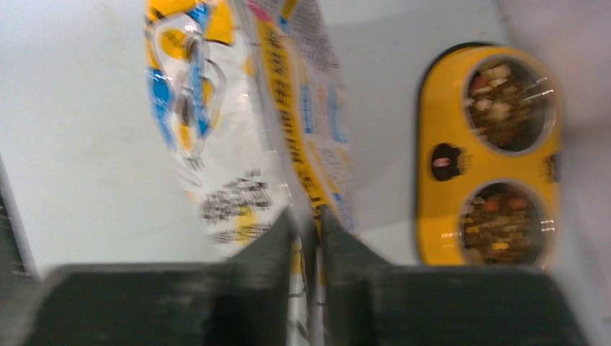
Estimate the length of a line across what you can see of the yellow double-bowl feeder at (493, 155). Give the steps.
Actual size ≈ 18.4 cm
Opposite edges: (418, 154), (556, 157)
Apparent size = √((556 − 418)² + (157 − 154)²) = 138 px
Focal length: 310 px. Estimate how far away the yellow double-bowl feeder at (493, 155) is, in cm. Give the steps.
Distance from the camera = focal length × actual size ÷ apparent size = 310 × 18.4 ÷ 138 = 41.3 cm
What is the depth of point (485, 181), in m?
0.396
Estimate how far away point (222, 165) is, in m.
0.196
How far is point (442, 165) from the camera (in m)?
0.405
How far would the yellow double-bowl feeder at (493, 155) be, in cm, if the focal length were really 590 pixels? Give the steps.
Distance from the camera = focal length × actual size ÷ apparent size = 590 × 18.4 ÷ 138 = 78.7 cm
